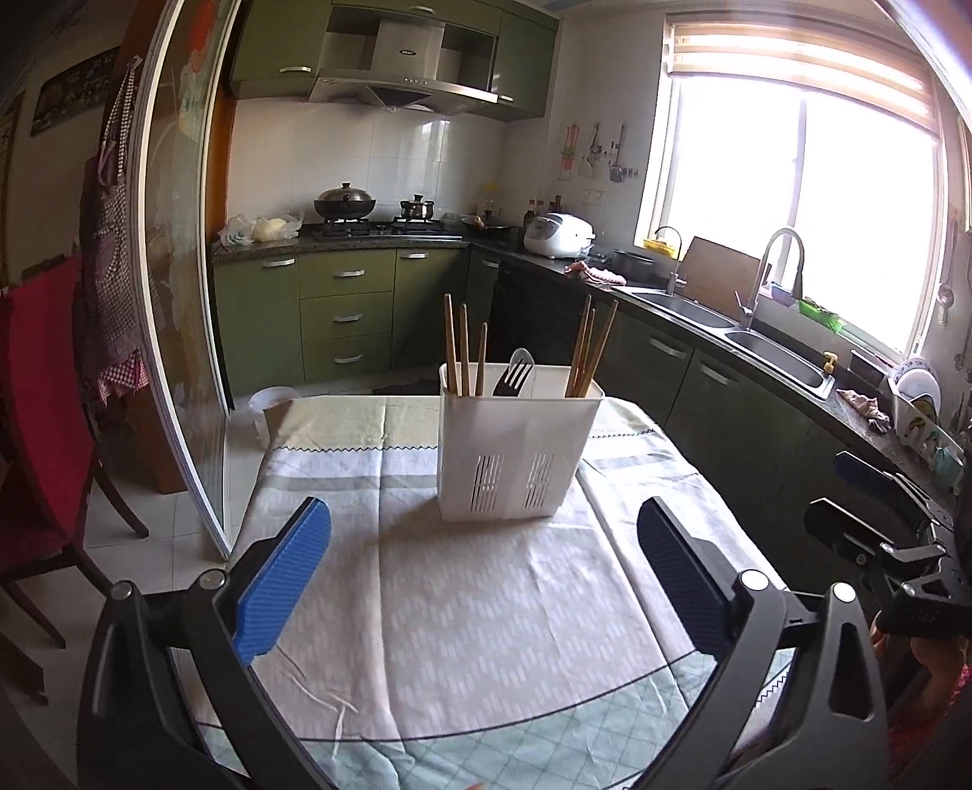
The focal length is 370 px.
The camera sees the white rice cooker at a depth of 1542 mm.
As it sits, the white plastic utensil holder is 153 mm tall.
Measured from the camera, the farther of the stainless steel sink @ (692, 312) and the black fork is the stainless steel sink.
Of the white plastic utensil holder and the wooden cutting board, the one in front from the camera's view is the white plastic utensil holder.
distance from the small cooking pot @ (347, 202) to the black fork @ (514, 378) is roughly 1645 mm
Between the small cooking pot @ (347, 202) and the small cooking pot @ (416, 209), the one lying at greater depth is the small cooking pot @ (416, 209).
